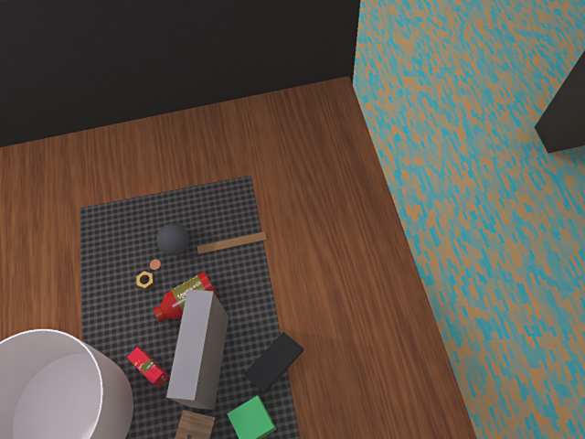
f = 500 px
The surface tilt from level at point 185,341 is 0°.
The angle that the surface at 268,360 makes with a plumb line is 64°.
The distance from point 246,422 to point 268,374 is 4 inches.
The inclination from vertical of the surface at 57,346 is 3°.
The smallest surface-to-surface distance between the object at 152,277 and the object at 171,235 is 2 inches.
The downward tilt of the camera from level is 64°.
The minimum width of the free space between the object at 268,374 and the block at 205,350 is 2 inches.
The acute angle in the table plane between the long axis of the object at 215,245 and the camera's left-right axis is 12°.
